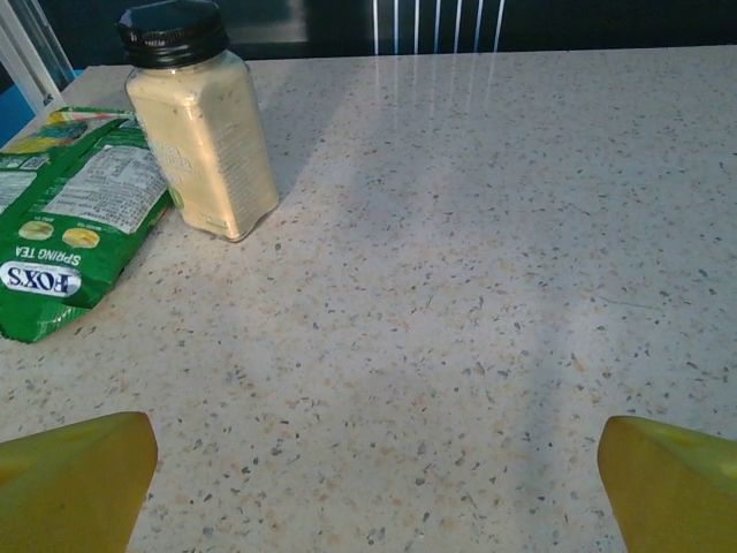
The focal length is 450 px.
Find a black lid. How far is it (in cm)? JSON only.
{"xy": [174, 36], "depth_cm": 17.4}
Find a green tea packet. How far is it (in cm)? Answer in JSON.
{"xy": [70, 219], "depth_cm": 23.0}
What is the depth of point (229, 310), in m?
0.21
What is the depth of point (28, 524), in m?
0.06
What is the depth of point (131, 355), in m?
0.20
